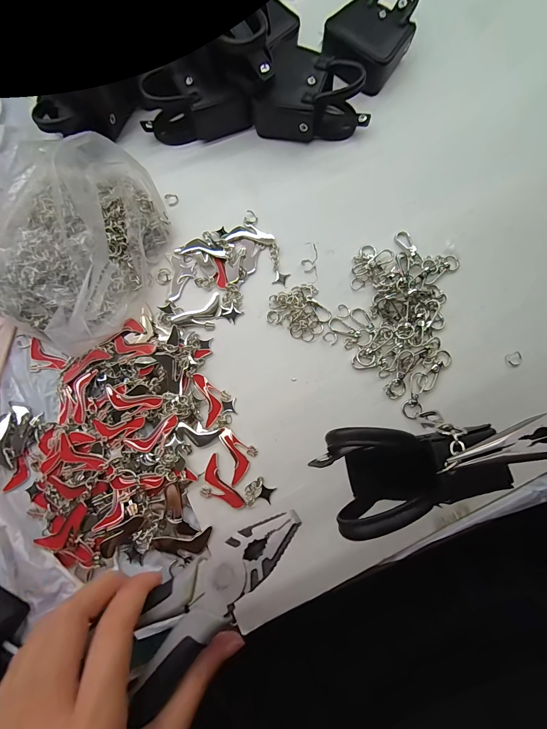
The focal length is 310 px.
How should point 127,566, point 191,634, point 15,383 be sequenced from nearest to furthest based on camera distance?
point 191,634 < point 127,566 < point 15,383

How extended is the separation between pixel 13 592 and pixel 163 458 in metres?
0.152

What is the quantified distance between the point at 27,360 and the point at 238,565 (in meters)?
0.257

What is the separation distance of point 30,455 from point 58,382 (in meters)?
0.064

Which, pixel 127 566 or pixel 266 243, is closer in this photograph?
pixel 127 566

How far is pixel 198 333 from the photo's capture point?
0.278m

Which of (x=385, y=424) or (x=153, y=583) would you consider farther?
(x=385, y=424)

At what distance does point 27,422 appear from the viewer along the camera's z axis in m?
0.267

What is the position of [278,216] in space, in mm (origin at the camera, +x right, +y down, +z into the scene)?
(4, -146, 306)

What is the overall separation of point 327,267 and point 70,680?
1.018 feet

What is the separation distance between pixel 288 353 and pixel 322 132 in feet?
0.771

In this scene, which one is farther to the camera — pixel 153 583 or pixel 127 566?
pixel 127 566

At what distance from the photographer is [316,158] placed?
32.0cm

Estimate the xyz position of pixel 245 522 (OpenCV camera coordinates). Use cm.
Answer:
(-2.2, 12.6, 24.9)

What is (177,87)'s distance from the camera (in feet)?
0.967

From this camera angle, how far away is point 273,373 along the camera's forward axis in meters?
0.274

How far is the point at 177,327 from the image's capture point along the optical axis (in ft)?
0.906

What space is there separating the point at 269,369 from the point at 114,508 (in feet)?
0.546

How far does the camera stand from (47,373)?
278 mm

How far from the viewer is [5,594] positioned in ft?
0.781

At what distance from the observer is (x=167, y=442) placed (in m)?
0.258

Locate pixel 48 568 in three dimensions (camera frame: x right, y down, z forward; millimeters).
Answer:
(-167, 152, 231)

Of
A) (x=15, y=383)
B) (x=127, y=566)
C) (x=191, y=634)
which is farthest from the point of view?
(x=15, y=383)
